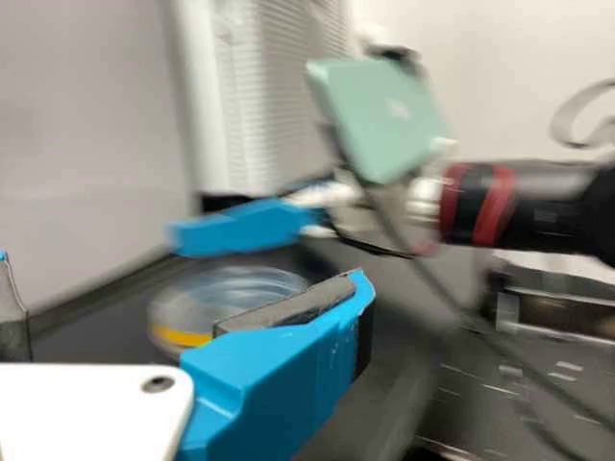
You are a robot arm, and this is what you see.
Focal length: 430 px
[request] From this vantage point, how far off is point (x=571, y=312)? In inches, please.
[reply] About 20.1 in from the camera.
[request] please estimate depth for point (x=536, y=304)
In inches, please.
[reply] It's roughly 20.5 in from the lens.
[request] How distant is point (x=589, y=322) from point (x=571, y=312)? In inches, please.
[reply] ~0.8 in
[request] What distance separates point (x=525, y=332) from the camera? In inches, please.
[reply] Approximately 20.1 in.
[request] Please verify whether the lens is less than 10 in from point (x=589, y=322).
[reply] No
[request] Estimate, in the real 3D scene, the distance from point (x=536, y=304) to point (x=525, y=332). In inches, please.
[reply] ~1.5 in
